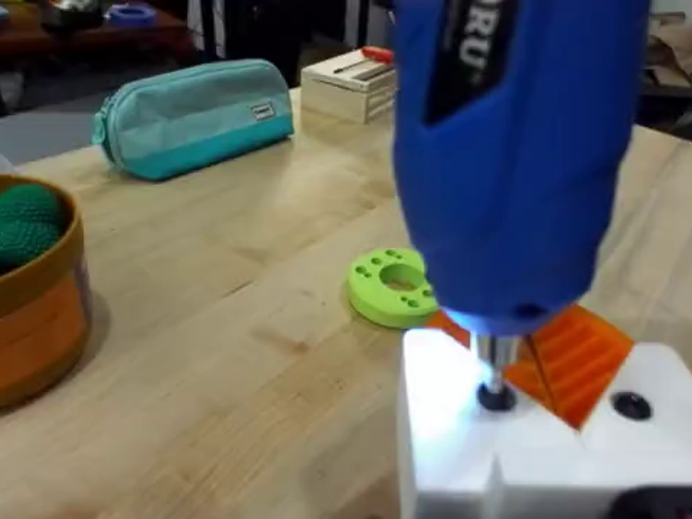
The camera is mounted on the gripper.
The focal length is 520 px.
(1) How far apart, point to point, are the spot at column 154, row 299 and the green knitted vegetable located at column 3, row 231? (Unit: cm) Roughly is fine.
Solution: It comes to 11 centimeters.
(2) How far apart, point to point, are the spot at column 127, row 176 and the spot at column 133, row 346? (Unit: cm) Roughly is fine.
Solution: It comes to 25 centimeters.
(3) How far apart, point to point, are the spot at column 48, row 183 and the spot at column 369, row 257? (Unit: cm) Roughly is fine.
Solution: It comes to 23 centimeters.
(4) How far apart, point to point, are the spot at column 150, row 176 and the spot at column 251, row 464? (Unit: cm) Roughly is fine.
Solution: It comes to 34 centimeters.
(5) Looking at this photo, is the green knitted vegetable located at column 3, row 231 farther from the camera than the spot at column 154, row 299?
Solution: No.
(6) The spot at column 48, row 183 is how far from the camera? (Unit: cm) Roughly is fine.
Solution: It's about 35 centimeters away.
